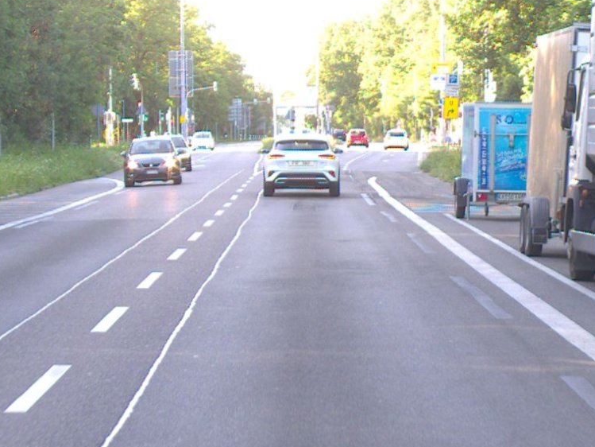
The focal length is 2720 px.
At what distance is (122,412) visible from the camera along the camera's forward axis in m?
14.7

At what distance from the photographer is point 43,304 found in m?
24.3

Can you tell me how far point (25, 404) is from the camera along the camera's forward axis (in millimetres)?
15212

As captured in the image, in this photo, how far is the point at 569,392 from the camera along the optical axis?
15919mm

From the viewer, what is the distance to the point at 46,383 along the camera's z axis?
53.4 ft

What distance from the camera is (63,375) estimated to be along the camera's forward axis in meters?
16.9

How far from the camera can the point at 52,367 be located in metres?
17.7

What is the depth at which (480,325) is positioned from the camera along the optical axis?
20990 millimetres
